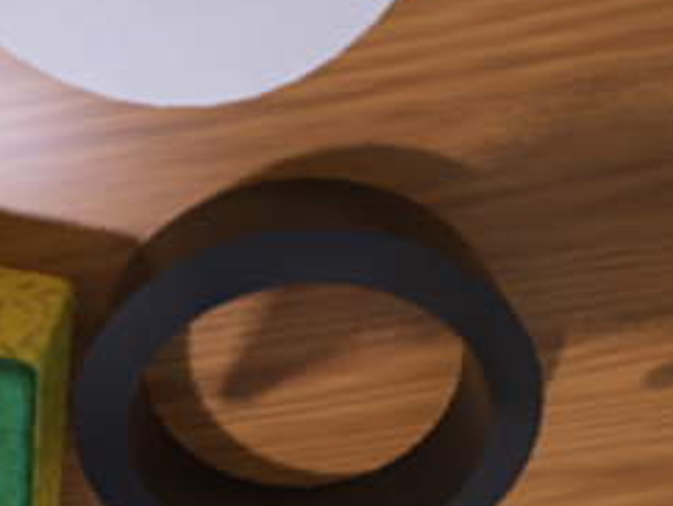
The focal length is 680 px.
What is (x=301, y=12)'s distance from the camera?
121mm

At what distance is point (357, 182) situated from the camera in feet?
0.457

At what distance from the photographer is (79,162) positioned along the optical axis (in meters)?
0.132

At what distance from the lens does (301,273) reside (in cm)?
12.0

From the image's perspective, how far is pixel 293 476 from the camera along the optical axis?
175 mm

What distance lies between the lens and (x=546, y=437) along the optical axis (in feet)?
0.581

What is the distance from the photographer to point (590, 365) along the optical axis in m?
0.167
